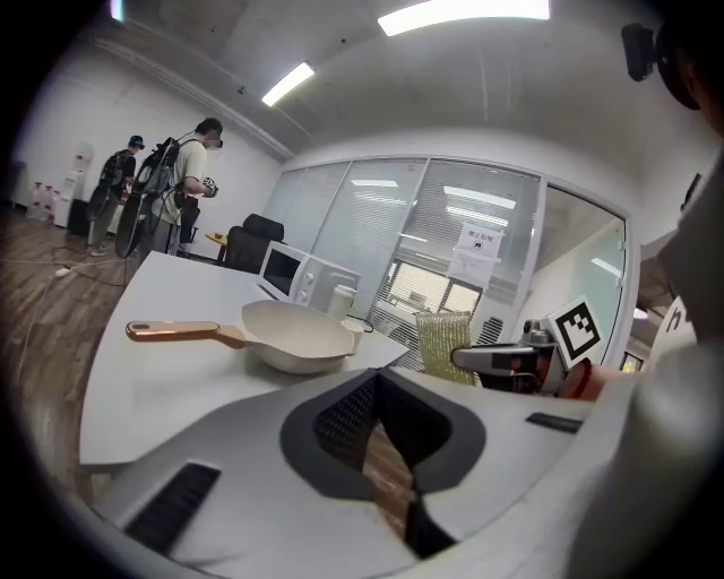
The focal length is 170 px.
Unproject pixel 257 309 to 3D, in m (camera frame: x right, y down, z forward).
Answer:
(-0.328, 0.069, 0.436)

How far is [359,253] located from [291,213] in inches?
67.03

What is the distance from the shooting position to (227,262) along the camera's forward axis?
1.128 m

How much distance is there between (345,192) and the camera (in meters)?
2.029

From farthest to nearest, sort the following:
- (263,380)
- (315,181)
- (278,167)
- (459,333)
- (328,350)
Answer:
(278,167)
(315,181)
(328,350)
(263,380)
(459,333)

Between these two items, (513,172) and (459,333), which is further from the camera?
(513,172)

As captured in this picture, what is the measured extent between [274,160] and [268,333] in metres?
4.309

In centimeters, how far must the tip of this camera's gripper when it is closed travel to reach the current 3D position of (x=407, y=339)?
137.0

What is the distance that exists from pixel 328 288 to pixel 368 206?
1.426 m

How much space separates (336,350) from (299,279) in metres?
0.348

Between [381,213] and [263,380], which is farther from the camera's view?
[381,213]

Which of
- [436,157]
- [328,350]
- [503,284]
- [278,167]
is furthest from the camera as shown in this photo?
[278,167]

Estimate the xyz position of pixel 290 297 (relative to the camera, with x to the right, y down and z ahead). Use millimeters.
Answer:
(-344, 54, 683)

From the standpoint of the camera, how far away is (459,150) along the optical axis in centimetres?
138.6

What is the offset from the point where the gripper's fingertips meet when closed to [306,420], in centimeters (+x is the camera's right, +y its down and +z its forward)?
(-3.2, -0.3, -5.8)

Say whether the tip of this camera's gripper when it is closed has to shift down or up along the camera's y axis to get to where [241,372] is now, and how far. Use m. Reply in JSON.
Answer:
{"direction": "down", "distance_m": 0.128}

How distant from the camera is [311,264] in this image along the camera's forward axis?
2.180 feet

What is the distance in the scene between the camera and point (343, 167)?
216.3 centimetres

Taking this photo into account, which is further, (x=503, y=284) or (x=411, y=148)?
(x=411, y=148)

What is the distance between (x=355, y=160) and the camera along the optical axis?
80.62 inches

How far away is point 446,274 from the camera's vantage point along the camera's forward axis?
1.316 m

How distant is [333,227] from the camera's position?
2007mm

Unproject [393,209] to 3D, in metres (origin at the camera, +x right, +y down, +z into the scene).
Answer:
(0.224, -0.774, 1.648)

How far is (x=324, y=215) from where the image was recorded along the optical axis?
2.141 metres

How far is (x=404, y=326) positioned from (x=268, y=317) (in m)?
1.147

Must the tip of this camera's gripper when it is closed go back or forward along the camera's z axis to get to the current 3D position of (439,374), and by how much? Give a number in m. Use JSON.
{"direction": "forward", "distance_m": 0.104}

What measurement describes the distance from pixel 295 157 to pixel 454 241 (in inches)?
147.04
